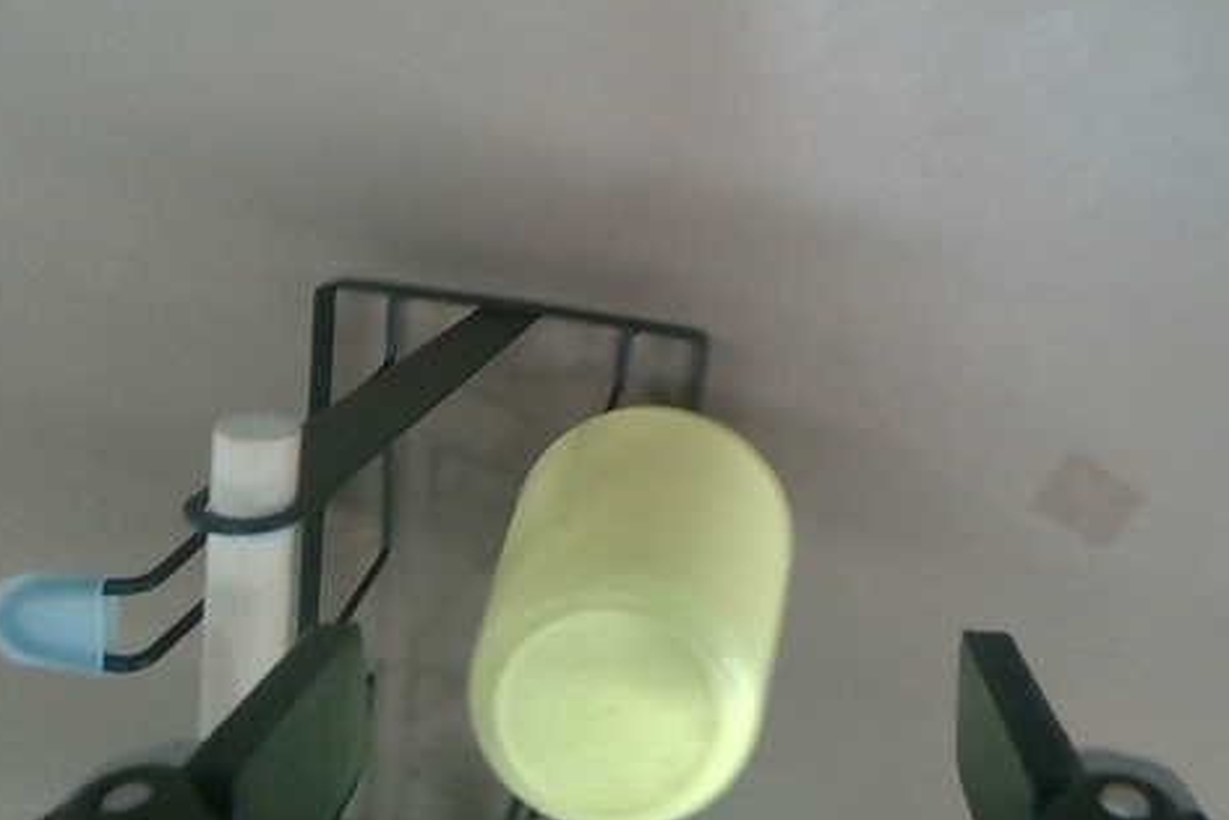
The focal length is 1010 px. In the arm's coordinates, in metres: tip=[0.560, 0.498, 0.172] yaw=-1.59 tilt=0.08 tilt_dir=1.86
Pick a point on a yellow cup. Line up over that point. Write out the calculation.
Yellow cup: pixel (637, 617)
Spot straight below the gripper: (697, 565)
Offset right in the image ≈ -0.010 m
Offset up in the image ≈ -0.003 m
Image right, in the arm's axes = (cos(yaw), sin(yaw)) = (cos(-1.59), sin(-1.59)) = (-0.019, -1.000)
Image up, in the arm's axes = (-sin(yaw), cos(yaw)) = (1.000, -0.019)
Move = offset right × image right + offset up × image up = -0.010 × (-0.019, -1.000) + (-0.003) × (1.000, -0.019) = (-0.003, 0.010) m
Target = tip + move = (0.560, 0.498) + (-0.003, 0.010) = (0.557, 0.508) m
Distance to move = √((-0.003)² + 0.010²) = 0.010 m
Lined up to begin with (within 0.02 m)? 0.010 < 0.02, so yes
